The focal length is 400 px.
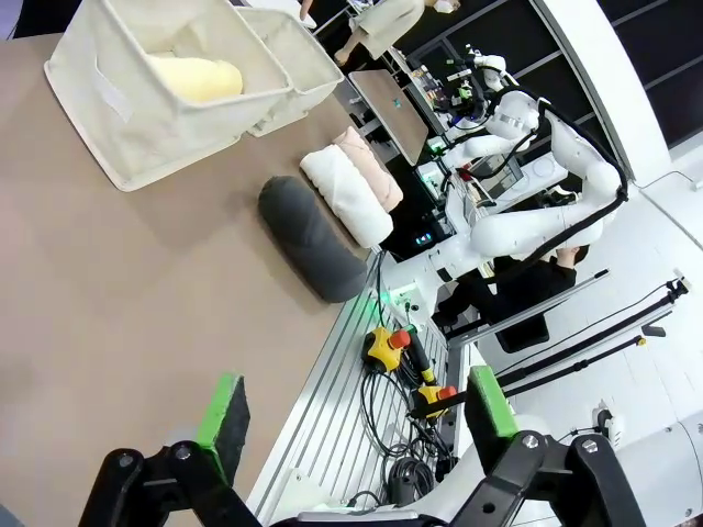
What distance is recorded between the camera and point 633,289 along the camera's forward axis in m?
2.67

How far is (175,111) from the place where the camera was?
0.33 m

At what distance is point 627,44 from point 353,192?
4245 mm

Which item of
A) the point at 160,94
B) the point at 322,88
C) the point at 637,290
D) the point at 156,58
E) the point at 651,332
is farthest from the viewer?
the point at 637,290

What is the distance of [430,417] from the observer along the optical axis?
0.95 meters

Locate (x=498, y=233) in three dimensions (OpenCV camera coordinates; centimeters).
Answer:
(36.1, -9.0, 93.1)

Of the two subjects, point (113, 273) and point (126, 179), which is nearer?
point (113, 273)

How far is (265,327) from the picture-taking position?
48.1 cm

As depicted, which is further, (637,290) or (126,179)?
(637,290)

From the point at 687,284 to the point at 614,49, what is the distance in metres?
3.92

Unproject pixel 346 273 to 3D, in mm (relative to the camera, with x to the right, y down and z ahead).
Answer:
(-6, 6, 574)

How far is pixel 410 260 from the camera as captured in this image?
1.13m

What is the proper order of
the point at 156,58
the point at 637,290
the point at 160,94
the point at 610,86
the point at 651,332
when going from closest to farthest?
1. the point at 160,94
2. the point at 156,58
3. the point at 651,332
4. the point at 637,290
5. the point at 610,86

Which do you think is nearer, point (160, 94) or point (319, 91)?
point (160, 94)

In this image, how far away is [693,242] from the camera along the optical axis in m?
2.46

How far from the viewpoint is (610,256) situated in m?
3.14

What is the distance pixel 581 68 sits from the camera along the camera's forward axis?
325.3 centimetres

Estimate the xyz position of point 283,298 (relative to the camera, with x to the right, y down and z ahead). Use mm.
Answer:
(-91, 38, 537)

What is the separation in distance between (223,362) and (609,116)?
4476 mm

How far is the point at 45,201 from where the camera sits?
0.978 ft

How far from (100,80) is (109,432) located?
13.45 inches

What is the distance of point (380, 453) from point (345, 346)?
0.25 meters

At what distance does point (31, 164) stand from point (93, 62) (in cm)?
12.5
